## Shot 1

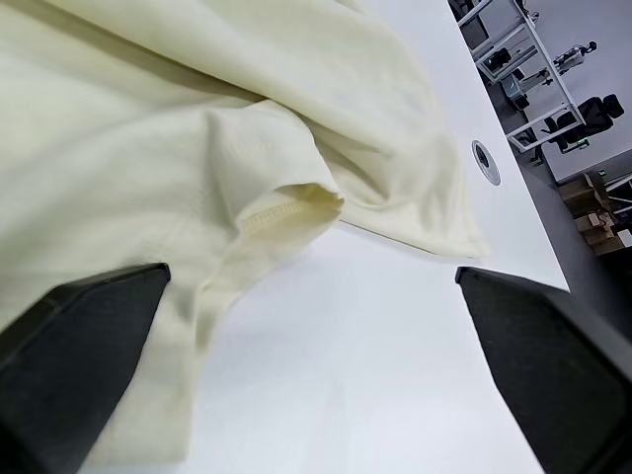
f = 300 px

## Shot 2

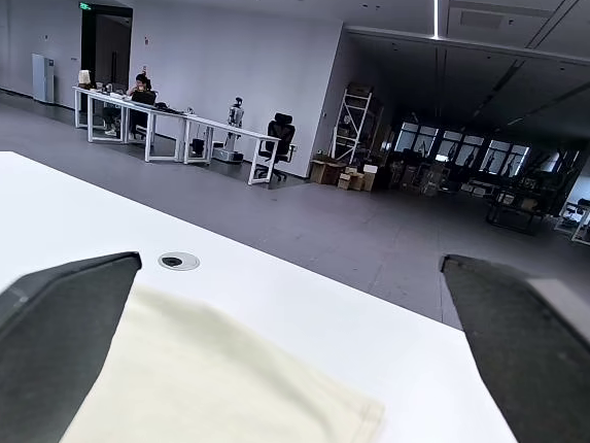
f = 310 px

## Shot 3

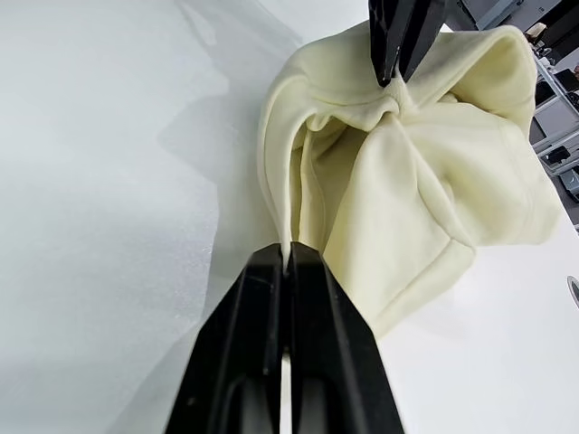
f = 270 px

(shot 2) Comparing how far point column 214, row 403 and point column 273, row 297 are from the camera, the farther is point column 273, row 297.
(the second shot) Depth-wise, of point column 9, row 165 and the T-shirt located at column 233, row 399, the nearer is the T-shirt located at column 233, row 399.
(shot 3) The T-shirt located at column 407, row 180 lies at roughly 124 mm from the camera.
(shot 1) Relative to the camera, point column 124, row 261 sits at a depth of 91 mm.
